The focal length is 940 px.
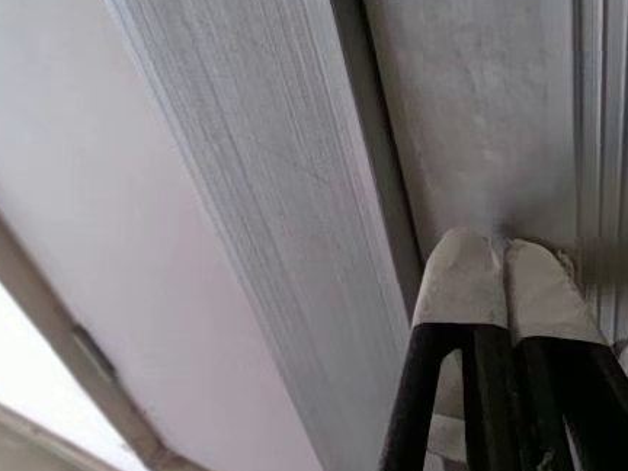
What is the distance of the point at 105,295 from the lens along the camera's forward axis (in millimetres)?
935

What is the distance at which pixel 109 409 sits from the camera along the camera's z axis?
1.20 metres

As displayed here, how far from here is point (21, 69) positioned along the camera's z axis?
0.67 m

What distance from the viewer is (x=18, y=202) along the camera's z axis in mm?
882

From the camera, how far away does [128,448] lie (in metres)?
1.27

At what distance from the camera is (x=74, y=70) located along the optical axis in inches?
24.25

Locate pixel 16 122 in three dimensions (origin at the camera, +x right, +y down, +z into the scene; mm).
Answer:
(-219, -83, 744)

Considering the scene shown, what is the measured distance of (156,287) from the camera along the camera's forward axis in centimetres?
83.3

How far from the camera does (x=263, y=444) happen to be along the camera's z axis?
1020mm

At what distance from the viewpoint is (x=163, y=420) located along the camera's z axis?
3.939 ft
